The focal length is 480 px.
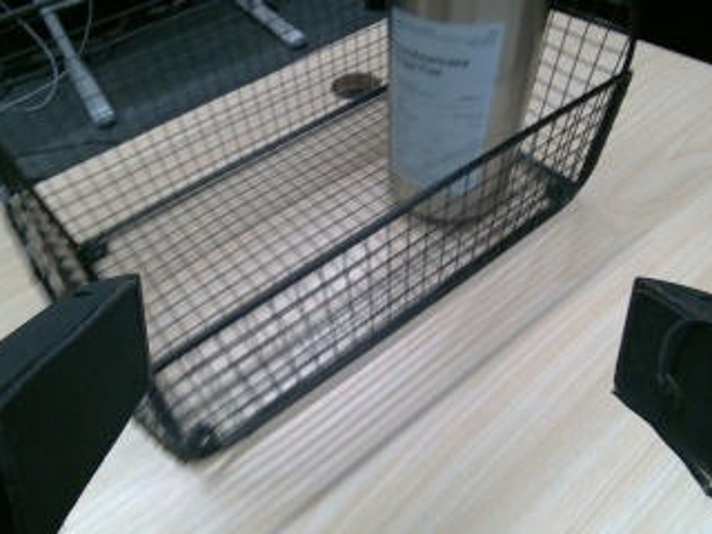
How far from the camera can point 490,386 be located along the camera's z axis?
0.274 meters

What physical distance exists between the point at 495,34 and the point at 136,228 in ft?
0.936

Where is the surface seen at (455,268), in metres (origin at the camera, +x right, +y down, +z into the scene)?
(0.065, 0.001, 0.323)

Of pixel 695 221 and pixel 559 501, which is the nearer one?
pixel 559 501

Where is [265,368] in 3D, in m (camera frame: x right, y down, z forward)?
(-0.054, 0.060, 0.286)

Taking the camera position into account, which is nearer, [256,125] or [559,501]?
[559,501]

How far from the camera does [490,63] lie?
9.80 inches

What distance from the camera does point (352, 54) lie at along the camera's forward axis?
51.7 cm

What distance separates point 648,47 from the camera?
1.585 feet

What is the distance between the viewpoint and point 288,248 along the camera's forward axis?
347mm

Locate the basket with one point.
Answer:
(312, 277)

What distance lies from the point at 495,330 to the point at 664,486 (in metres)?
0.111

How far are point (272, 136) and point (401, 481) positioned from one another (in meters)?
0.310

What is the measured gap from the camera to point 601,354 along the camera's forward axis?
283 millimetres

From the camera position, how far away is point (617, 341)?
11.27 inches

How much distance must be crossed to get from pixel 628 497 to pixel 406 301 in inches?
5.98

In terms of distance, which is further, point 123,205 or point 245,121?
point 245,121

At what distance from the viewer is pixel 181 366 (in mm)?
291
